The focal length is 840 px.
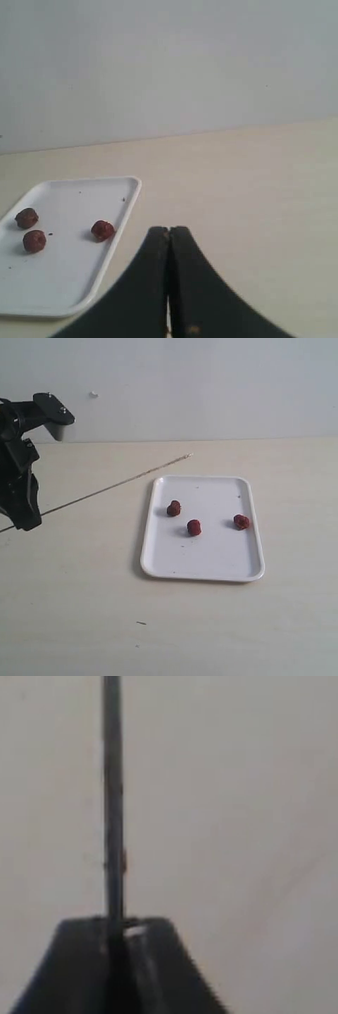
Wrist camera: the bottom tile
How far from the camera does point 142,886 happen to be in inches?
10.69

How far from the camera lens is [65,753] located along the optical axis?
25.8cm

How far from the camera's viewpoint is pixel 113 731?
0.844 feet

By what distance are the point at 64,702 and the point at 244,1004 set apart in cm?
11.5

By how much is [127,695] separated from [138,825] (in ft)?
0.135

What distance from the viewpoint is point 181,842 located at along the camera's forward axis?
26.8cm

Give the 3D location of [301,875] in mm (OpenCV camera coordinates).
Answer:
(42, 9, 272)

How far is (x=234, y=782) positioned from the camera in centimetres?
26.3

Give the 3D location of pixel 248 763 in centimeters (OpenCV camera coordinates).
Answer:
(2.5, -2.5, 26.2)

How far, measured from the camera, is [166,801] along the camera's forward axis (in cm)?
26.4

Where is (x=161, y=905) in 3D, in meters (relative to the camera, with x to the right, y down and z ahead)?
(-0.003, 0.019, 0.274)

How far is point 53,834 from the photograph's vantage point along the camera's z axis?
0.870ft

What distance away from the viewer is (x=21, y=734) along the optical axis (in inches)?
10.08

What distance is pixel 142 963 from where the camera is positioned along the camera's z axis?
10.2 cm
